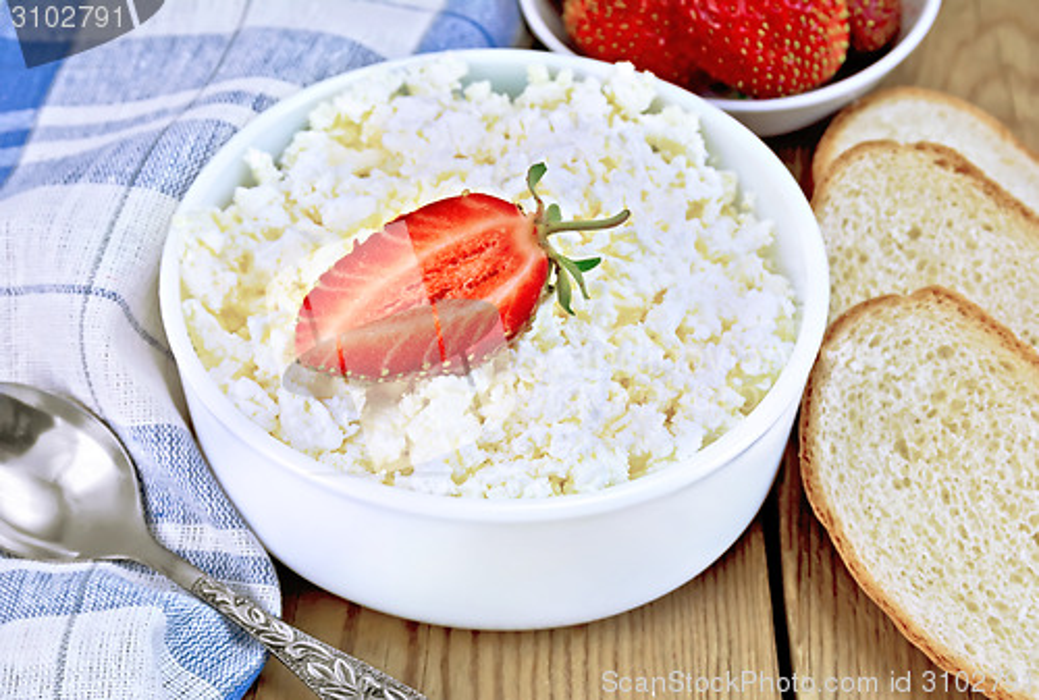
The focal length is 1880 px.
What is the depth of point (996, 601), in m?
0.380
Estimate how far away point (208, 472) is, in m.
0.387
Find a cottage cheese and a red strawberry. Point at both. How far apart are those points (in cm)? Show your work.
Cottage cheese: pixel (560, 370), depth: about 36.7 cm
Red strawberry: pixel (437, 289), depth: about 36.9 cm
Offset across the image: about 2.9 cm
Depth offset = 36.9 - 36.7 = 0.2 cm
Distance = sqrt(offset across the image^2 + depth offset^2) = sqrt(2.9^2 + 0.2^2) = 2.9 cm
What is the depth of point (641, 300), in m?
0.378
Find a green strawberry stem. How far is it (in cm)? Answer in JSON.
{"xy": [555, 225], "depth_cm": 36.6}
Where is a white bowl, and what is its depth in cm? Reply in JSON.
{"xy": [503, 536], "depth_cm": 35.3}
